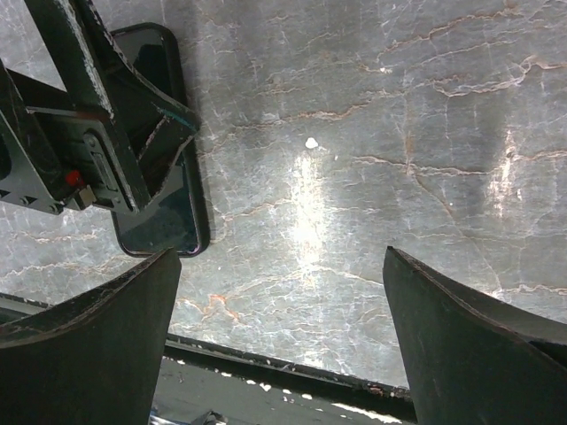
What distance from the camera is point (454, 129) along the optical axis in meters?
0.191

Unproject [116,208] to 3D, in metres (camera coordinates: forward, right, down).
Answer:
(0.183, -0.080, -0.002)

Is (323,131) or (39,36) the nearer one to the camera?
(323,131)

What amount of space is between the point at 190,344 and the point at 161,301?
191mm

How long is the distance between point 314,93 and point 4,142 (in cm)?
14.8

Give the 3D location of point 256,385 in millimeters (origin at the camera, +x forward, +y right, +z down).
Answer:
(281, -20, 128)

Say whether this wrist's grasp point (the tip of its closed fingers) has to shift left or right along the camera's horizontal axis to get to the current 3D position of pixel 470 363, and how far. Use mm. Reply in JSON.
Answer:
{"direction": "right", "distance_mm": 41}

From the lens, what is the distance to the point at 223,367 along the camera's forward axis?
0.952 ft

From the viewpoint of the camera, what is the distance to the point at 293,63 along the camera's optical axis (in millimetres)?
214

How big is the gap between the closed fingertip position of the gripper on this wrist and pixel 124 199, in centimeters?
8.0

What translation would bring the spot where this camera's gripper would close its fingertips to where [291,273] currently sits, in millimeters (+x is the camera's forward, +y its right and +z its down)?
(98, 7, 21)

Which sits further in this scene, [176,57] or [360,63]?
[176,57]

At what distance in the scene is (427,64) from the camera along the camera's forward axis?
7.42 inches

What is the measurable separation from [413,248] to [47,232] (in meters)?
0.303

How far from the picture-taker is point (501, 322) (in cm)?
7.7

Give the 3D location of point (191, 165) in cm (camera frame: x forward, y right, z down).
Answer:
(25.0, -6.0, -3.1)

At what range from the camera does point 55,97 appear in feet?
0.750

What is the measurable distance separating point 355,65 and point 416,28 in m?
0.034

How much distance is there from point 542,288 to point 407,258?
114mm

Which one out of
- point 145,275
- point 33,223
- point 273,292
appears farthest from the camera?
point 33,223

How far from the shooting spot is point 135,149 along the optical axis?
0.615 feet

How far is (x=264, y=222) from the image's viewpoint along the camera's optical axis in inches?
9.68

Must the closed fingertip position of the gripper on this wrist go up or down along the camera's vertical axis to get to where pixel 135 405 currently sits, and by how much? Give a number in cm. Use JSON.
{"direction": "down", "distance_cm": 3.6}

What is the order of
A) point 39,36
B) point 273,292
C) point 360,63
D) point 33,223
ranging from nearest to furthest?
1. point 360,63
2. point 273,292
3. point 39,36
4. point 33,223

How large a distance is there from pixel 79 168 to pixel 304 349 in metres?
0.177

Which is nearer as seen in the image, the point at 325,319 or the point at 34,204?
the point at 34,204

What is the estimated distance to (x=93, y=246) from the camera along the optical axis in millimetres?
314
